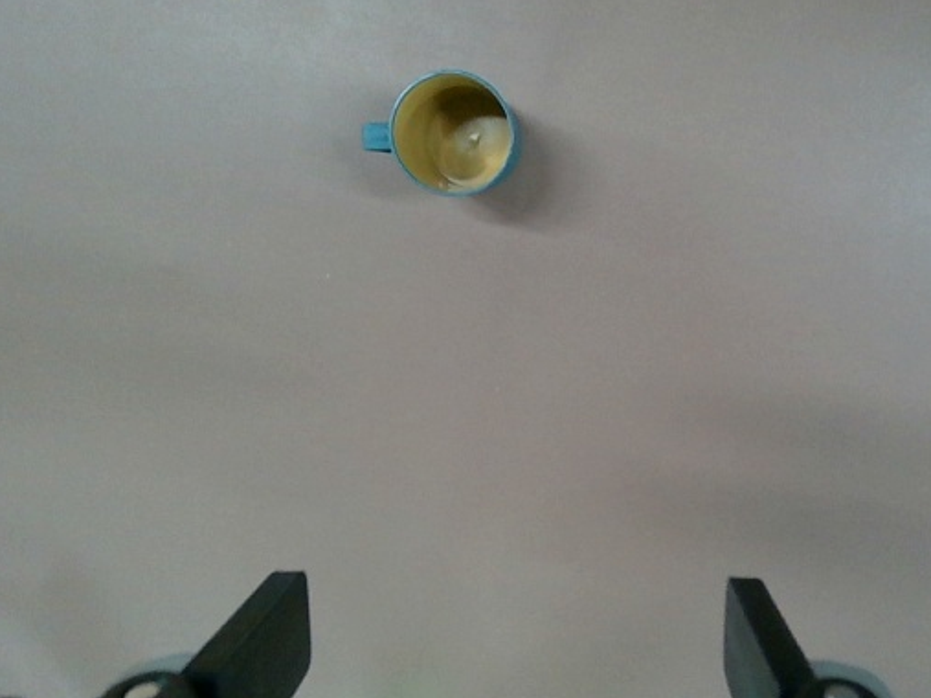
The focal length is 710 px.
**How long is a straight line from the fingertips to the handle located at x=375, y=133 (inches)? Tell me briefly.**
Estimated at 15.7 inches.

